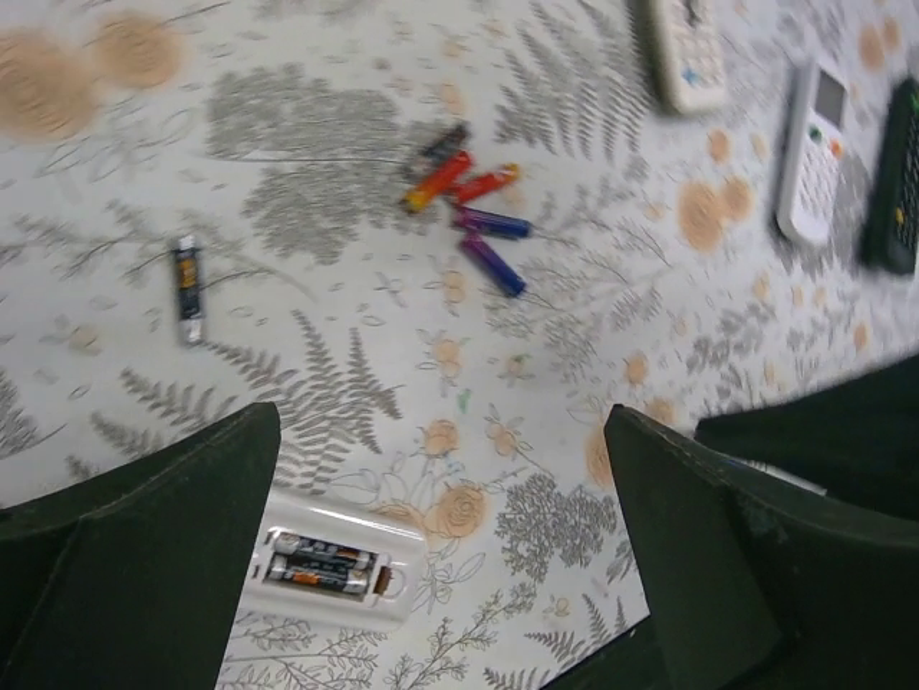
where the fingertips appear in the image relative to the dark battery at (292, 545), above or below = above
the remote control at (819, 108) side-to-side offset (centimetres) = 27.2 to the right
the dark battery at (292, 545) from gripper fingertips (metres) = 0.120
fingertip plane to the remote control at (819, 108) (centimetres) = 31.8
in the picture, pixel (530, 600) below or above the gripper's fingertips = below
